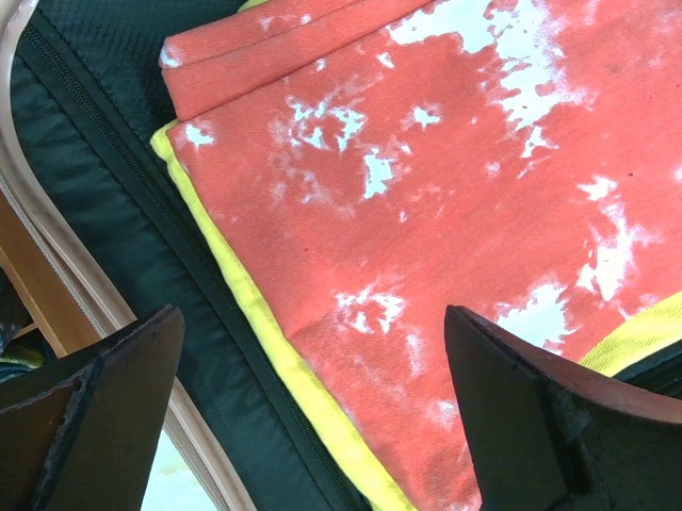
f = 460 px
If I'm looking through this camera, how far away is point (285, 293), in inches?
9.0 inches

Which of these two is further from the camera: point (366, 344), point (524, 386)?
point (366, 344)

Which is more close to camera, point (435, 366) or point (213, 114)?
point (213, 114)

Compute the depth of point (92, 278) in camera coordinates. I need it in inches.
8.4 inches

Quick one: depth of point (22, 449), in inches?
2.5 inches

